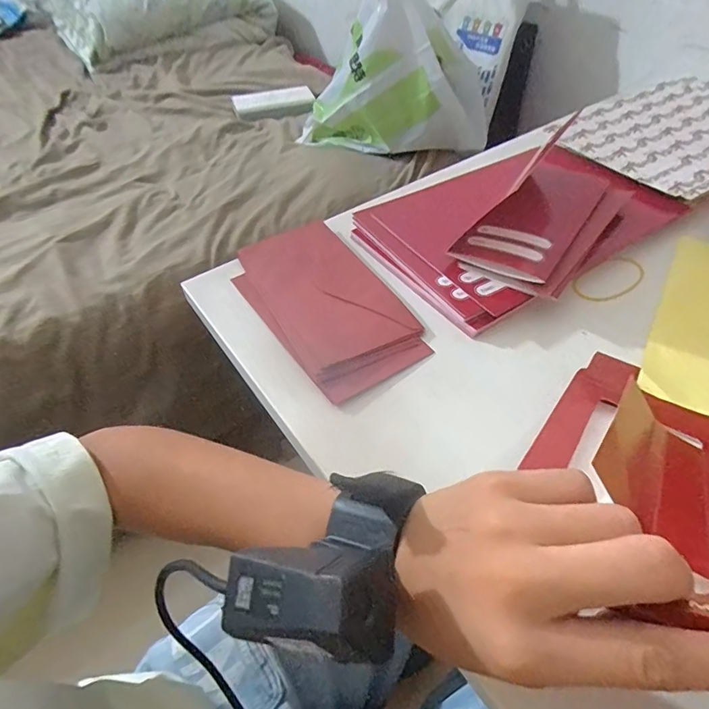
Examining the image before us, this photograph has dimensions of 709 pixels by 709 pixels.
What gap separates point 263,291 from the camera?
16.25 inches

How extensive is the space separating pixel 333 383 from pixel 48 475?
0.18m

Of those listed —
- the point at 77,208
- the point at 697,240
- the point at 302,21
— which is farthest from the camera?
the point at 302,21

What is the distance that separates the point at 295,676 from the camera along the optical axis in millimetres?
326

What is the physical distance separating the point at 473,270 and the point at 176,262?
1.411ft

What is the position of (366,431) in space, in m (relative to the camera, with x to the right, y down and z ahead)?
(0.009, 0.055, 0.327)

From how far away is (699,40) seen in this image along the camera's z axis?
25.20 inches

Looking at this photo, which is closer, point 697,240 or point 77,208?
point 697,240

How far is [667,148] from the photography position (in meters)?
0.51

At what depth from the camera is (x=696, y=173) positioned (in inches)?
18.53

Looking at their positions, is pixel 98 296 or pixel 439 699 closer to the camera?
pixel 439 699

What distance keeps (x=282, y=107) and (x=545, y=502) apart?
995 millimetres

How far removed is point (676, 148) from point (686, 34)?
293 mm

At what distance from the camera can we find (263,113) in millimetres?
950

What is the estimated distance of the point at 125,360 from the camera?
59.9cm

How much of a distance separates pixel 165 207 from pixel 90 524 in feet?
2.01

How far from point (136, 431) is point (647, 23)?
2.890ft

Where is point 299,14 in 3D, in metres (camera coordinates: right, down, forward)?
(-0.139, -0.862, 1.174)

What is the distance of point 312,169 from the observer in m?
0.77

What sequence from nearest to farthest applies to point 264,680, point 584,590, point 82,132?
point 584,590 → point 264,680 → point 82,132

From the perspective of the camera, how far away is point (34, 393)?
0.56 meters

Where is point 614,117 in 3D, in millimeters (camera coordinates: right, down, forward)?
(313, -286, 559)
